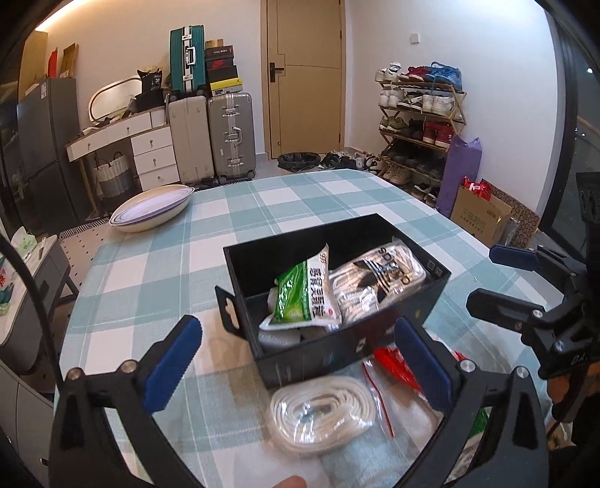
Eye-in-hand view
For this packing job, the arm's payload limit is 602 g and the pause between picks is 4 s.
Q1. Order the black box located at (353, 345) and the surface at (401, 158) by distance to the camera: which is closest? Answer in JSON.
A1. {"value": "black box located at (353, 345)"}

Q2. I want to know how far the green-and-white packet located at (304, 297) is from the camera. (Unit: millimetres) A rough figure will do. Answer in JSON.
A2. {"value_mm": 190}

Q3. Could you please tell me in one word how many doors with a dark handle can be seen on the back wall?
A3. One

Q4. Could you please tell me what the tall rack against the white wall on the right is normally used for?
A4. Storing shoes

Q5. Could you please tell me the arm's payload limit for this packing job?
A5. 602 g

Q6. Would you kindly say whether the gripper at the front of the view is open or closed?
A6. It is open

